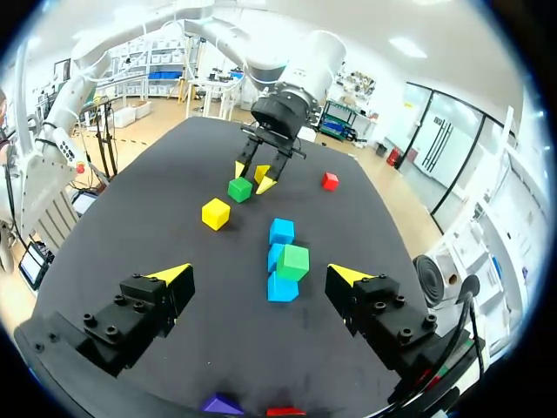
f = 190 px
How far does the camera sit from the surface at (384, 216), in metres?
It's about 0.421 m away.
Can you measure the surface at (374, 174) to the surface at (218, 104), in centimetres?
Around 336.6 cm, point to point.
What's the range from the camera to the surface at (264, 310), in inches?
Estimated at 7.7 in.
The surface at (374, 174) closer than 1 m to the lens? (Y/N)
N
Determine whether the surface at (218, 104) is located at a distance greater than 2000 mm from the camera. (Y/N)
Y
